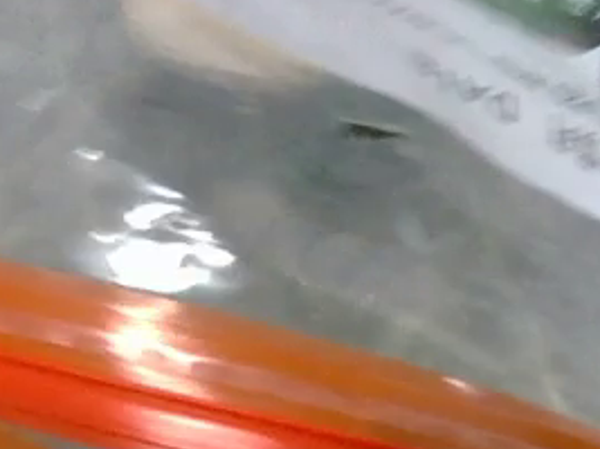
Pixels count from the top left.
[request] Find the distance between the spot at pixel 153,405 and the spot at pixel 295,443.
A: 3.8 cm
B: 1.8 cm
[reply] B
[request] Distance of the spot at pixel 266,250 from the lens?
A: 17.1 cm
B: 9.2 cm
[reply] A
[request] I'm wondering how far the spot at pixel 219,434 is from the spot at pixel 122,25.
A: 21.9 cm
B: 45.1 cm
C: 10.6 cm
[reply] C
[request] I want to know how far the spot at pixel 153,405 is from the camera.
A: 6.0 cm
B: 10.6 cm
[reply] B
